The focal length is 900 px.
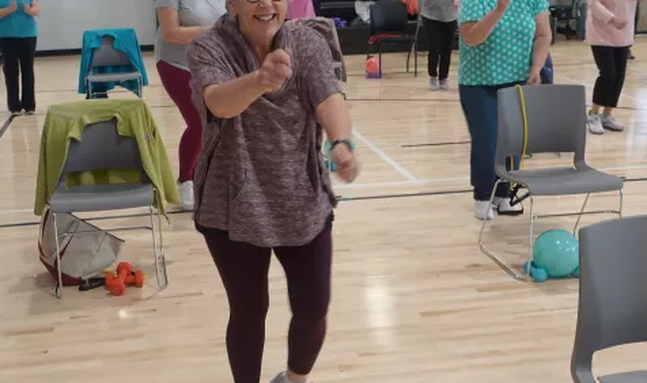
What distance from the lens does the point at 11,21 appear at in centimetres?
852

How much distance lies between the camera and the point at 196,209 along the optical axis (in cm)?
244

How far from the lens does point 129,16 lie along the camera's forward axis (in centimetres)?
1399

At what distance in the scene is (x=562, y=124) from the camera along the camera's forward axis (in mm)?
4419

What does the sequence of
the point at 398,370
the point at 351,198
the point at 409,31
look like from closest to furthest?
1. the point at 398,370
2. the point at 351,198
3. the point at 409,31

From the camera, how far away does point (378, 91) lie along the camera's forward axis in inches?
390

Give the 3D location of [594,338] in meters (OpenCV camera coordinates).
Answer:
(0.67, 0.37, 2.27)

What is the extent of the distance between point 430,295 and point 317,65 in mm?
1947

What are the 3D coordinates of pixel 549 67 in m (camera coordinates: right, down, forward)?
(1.35, -0.74, 5.48)

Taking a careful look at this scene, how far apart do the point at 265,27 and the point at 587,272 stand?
0.99 m

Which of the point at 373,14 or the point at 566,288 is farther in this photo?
the point at 373,14

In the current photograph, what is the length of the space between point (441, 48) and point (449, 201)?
15.8 feet

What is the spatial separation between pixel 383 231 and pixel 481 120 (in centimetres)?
79

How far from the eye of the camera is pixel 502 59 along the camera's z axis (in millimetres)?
4671

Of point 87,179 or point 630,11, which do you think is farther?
point 630,11

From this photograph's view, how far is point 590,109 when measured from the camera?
25.9ft

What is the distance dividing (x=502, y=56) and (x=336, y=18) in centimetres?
938

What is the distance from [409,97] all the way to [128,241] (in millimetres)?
5179

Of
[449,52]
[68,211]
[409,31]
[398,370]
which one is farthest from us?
[409,31]

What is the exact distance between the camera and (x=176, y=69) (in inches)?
192

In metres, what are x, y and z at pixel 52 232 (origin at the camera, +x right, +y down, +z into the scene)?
(-1.28, 0.19, 4.19)

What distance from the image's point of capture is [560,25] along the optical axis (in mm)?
14755

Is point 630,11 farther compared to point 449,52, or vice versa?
point 449,52
